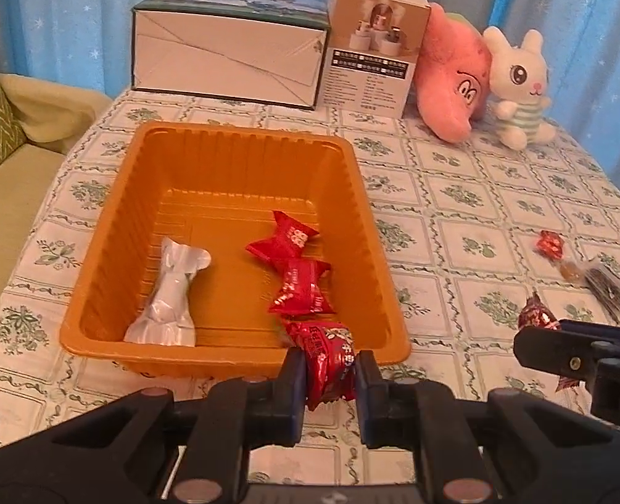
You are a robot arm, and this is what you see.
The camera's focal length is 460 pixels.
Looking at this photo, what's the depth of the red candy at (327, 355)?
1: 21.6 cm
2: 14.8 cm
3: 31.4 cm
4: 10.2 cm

2

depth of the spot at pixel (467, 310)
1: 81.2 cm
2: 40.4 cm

2

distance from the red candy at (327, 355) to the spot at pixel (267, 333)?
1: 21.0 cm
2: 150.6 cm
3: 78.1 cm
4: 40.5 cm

1

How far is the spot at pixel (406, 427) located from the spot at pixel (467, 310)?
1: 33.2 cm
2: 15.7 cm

1

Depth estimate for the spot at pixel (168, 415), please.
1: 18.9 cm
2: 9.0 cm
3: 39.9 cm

2

